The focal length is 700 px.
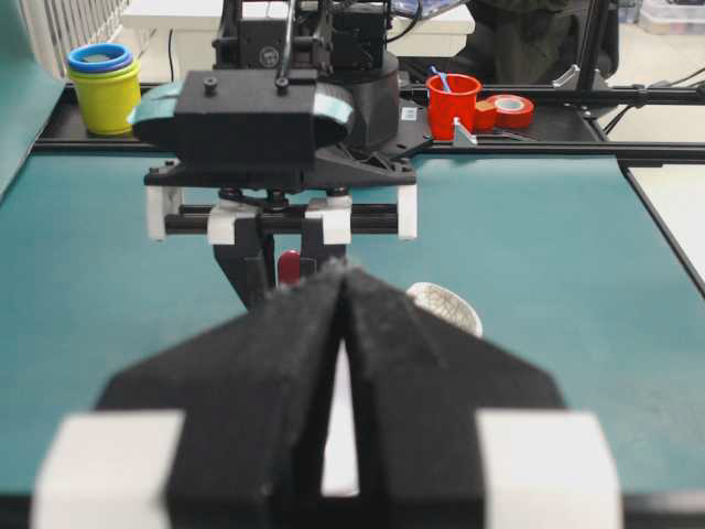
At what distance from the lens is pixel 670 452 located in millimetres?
459

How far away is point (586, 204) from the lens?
0.71 m

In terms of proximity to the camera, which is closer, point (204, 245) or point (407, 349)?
point (407, 349)

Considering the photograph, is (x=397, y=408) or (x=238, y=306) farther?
(x=238, y=306)

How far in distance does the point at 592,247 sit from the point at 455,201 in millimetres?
141

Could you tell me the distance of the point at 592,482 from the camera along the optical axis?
0.182 feet

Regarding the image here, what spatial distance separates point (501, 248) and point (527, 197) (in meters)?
0.10

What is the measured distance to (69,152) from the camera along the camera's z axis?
0.79 m

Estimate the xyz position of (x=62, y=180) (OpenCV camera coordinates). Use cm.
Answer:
(-29.3, -8.4, 73.8)

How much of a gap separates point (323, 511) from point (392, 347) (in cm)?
1.9

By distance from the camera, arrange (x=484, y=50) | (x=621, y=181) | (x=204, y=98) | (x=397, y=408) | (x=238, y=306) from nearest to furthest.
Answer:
1. (x=397, y=408)
2. (x=204, y=98)
3. (x=238, y=306)
4. (x=621, y=181)
5. (x=484, y=50)

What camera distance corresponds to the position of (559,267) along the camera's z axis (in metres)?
0.62

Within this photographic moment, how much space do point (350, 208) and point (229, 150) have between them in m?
0.09

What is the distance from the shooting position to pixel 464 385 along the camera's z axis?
0.215ft

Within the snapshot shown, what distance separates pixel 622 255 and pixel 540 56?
3.342 feet

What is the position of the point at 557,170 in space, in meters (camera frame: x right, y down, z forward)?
(0.239, -0.098, 0.767)

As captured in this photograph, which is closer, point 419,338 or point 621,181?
point 419,338

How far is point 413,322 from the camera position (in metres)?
0.08

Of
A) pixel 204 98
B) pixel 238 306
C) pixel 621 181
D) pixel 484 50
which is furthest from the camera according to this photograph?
pixel 484 50

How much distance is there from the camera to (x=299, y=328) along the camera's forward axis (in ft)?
0.27

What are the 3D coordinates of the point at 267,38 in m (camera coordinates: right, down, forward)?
(-0.040, -0.123, 0.388)

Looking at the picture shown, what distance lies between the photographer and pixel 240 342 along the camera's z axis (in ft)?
0.25
